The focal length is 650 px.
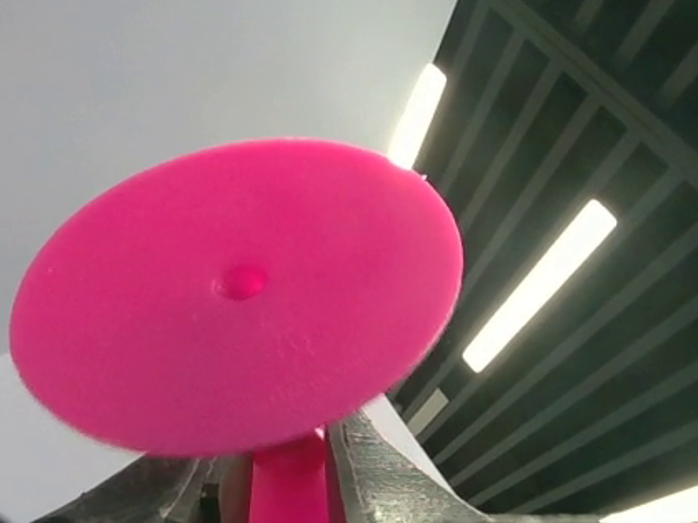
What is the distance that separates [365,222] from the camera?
0.319 feet

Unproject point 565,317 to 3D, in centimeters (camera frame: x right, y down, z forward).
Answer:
(83.9, 22.1, 257.0)

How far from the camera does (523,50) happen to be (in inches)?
92.12

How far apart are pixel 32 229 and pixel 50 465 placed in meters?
0.336

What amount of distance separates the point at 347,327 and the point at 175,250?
31 mm

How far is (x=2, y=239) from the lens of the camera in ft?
2.544

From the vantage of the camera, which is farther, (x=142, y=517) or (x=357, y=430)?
(x=357, y=430)

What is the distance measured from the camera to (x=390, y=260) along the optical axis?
0.092 metres

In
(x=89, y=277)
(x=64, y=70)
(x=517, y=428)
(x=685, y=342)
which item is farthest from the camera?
(x=517, y=428)

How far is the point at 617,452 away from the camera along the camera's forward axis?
103.43 inches

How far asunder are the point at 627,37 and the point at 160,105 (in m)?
1.691

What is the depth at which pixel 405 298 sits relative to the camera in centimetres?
8.7

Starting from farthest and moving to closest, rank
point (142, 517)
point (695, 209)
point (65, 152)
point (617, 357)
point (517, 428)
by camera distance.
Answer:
point (517, 428) > point (617, 357) > point (695, 209) > point (65, 152) > point (142, 517)

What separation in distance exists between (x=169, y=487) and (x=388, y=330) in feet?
0.114

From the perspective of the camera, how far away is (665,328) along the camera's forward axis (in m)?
2.173

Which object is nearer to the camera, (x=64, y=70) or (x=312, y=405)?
(x=312, y=405)

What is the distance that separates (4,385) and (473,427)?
2758 millimetres

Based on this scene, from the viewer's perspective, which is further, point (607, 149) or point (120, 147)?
point (607, 149)

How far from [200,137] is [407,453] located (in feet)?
1.922

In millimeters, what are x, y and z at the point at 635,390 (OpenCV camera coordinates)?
(1055, 479, 2421)

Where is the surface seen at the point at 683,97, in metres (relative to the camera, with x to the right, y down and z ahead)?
(0.955, -0.465, 1.953)

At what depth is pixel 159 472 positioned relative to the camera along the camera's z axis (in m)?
0.087

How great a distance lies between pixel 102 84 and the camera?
707 mm
